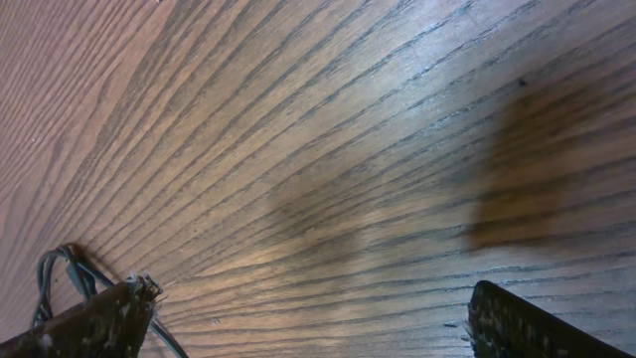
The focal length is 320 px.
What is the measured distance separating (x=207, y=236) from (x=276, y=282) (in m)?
0.05

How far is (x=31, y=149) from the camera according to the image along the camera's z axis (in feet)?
0.77

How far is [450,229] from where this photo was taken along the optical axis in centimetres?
11.3

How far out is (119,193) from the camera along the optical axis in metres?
0.20

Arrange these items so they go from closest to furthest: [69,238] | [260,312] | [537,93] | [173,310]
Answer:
1. [537,93]
2. [260,312]
3. [173,310]
4. [69,238]

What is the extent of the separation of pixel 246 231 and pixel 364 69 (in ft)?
0.31

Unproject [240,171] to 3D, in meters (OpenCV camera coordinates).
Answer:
(-0.034, -0.003, 0.149)

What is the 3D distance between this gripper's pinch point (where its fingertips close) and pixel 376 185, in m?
0.05

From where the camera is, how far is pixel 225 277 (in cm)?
17.5

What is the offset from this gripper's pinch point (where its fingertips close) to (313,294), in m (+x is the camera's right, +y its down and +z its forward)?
(-0.001, 0.020, 0.055)

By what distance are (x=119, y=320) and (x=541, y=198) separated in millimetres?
121

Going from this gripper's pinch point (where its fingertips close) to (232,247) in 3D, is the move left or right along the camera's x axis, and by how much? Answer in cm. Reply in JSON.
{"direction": "left", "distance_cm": 4.3}

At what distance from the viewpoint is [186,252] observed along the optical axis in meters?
0.18

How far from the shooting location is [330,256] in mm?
139

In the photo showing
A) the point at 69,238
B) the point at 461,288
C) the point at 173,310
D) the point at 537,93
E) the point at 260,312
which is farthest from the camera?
the point at 69,238

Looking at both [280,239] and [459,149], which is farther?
[280,239]

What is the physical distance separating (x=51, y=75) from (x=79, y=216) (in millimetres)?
97

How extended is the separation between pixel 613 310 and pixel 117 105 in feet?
0.75

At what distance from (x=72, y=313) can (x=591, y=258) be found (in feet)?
0.45

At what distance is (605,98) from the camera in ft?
0.28

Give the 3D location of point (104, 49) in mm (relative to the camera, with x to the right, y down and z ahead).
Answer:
(-112, -68, 170)

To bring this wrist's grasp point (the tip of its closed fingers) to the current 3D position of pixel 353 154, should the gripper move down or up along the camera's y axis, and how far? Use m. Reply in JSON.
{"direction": "up", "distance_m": 0.043}

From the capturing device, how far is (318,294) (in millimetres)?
148

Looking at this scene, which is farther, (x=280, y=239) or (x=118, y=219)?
(x=118, y=219)

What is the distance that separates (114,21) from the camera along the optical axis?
0.16 metres

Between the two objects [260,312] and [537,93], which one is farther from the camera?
[260,312]

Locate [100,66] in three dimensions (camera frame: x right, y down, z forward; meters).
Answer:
(-0.117, -0.061, 0.175)
